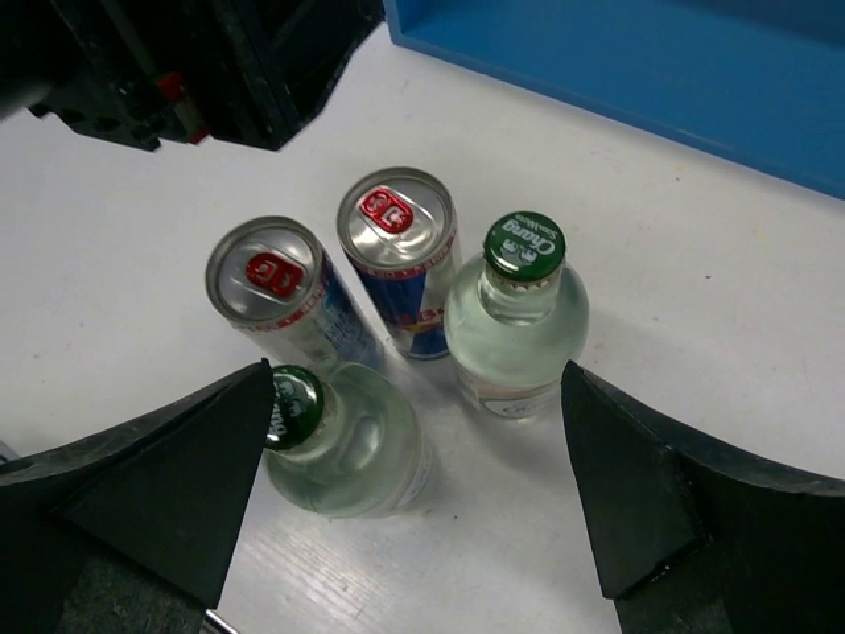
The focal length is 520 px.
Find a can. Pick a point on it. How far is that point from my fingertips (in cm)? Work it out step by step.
Where the fingertips would meet: pixel (414, 378), depth ≈ 14.9 cm
Can: pixel (398, 223), depth ≈ 22.1 cm
Ahead = object depth - fingertip depth = 22.1 - 14.9 = 7.2 cm
Right of the fingertips ≈ -1.0 cm
Down from the fingertips ≈ -5.7 cm
Total distance = √(ahead² + right² + down²) = √(7.2² + (-1.0)² + (-5.7)²) = 9.2 cm
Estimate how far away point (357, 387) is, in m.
0.203
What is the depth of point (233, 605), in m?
0.293
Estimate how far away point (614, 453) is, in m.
0.104
